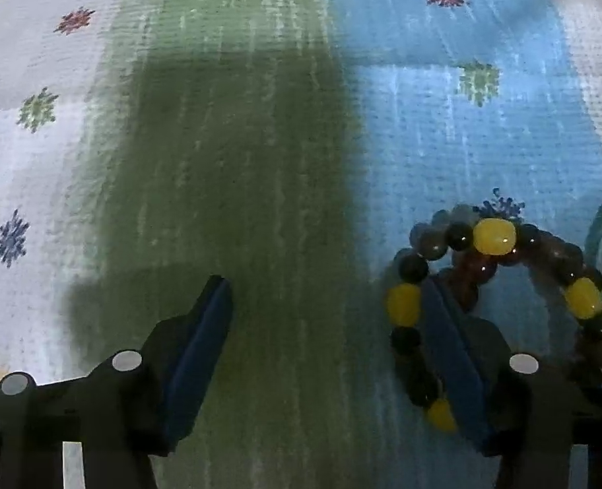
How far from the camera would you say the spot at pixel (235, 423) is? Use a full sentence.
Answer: The spot at pixel (235, 423) is at a depth of 0.12 m.
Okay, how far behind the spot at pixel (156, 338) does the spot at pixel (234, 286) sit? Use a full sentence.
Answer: The extra depth of the spot at pixel (234, 286) over the spot at pixel (156, 338) is 0.04 m.
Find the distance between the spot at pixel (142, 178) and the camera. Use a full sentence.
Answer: The range from the camera to the spot at pixel (142, 178) is 0.14 m.
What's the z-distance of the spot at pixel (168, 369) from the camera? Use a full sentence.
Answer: The camera sees the spot at pixel (168, 369) at a depth of 0.08 m.
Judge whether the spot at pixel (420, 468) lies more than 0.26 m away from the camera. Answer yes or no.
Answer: No.
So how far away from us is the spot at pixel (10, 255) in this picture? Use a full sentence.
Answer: The distance between the lens and the spot at pixel (10, 255) is 0.13 m.
